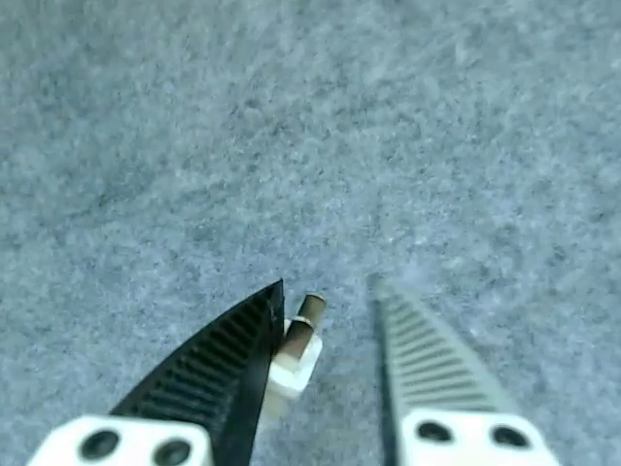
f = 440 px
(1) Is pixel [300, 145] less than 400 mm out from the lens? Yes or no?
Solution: yes
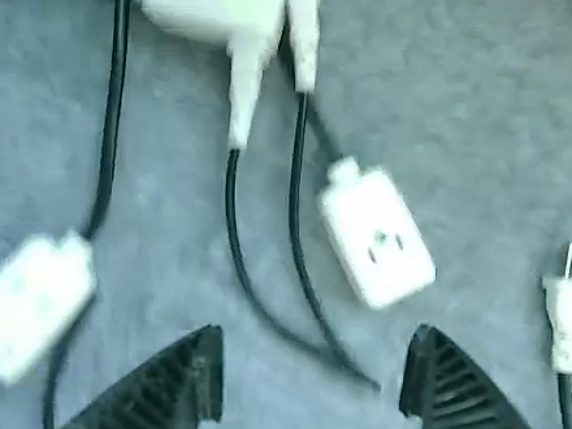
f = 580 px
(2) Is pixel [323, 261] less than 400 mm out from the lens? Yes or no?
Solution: yes
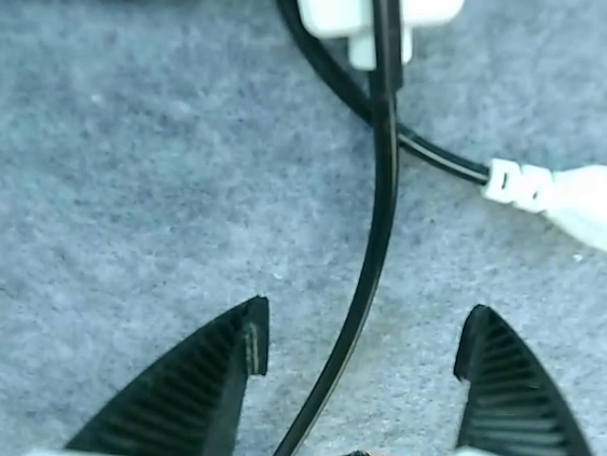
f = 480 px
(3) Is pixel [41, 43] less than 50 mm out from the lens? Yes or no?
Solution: no
